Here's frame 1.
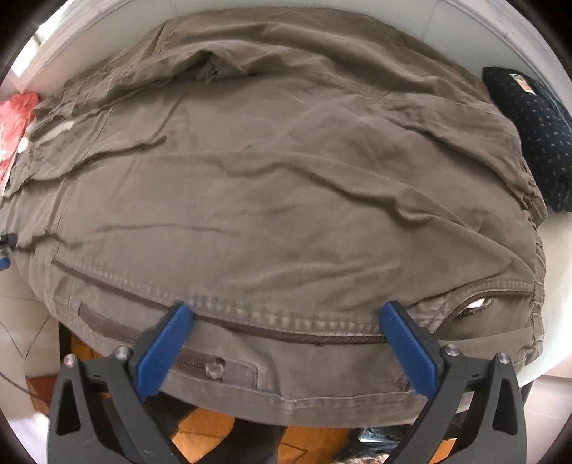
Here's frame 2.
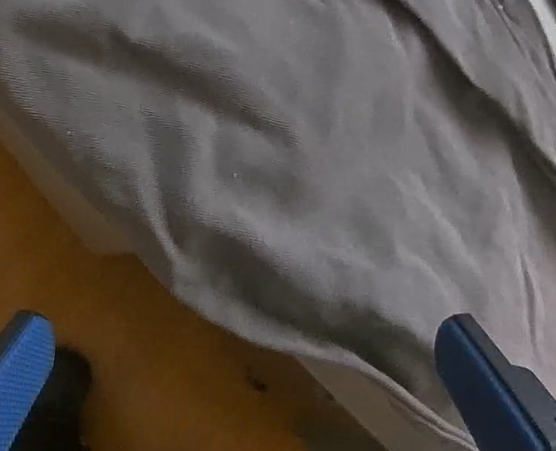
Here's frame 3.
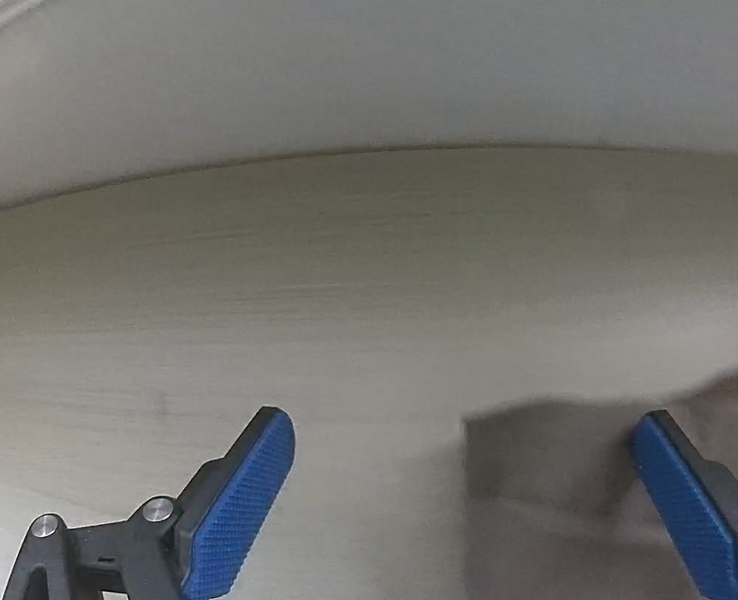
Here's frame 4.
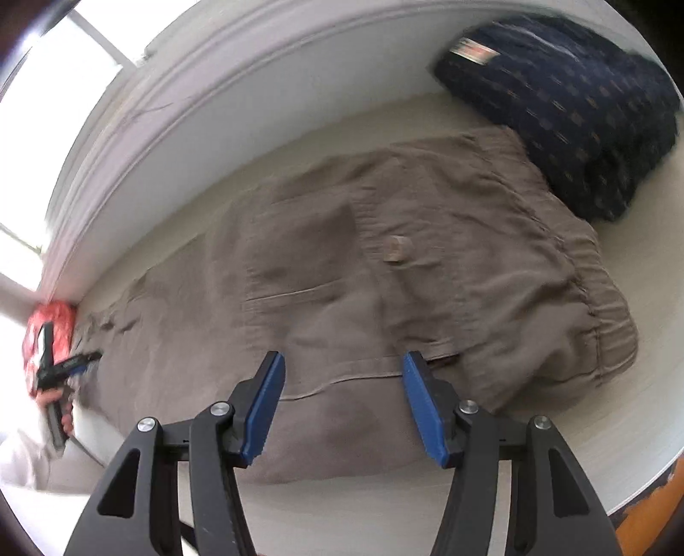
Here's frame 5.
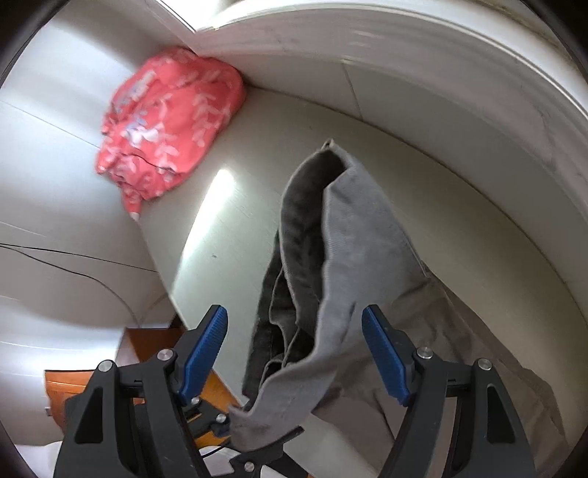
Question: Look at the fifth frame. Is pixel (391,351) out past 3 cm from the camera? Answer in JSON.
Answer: {"value": true}

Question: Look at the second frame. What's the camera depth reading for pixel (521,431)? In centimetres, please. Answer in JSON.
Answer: {"value_cm": 6.7}

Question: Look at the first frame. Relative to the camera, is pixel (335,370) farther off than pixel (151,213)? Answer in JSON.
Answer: {"value": false}

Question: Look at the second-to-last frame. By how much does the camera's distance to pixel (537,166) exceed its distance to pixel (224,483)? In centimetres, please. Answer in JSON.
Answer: {"value_cm": 12.3}

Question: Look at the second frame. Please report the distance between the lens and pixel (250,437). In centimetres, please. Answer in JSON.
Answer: {"value_cm": 63.3}

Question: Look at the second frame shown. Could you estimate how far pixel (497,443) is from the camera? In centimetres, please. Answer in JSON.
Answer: {"value_cm": 7.6}

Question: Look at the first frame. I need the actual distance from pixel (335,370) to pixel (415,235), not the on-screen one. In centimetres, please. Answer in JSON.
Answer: {"value_cm": 8.1}

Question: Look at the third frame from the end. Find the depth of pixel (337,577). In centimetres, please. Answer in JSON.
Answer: {"value_cm": 11.9}

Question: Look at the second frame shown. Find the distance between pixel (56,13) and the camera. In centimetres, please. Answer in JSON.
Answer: {"value_cm": 8.6}

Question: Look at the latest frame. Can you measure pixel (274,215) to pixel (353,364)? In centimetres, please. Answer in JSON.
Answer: {"value_cm": 21.7}

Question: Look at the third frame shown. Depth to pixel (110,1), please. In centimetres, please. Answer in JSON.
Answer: {"value_cm": 11.2}

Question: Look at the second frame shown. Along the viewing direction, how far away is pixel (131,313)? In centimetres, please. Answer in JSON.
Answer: {"value_cm": 56.2}

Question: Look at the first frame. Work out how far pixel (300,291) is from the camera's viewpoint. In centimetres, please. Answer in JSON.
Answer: {"value_cm": 10.1}

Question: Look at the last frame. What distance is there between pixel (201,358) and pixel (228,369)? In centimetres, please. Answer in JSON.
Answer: {"value_cm": 26.0}

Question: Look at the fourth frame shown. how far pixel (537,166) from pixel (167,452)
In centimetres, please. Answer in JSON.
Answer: {"value_cm": 29.6}

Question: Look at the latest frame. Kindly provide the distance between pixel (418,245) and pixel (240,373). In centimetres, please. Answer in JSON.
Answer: {"value_cm": 28.0}

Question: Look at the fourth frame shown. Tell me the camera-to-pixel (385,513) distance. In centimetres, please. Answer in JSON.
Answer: {"value_cm": 11.7}

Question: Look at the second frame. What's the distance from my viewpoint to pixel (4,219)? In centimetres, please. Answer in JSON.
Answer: {"value_cm": 48.9}

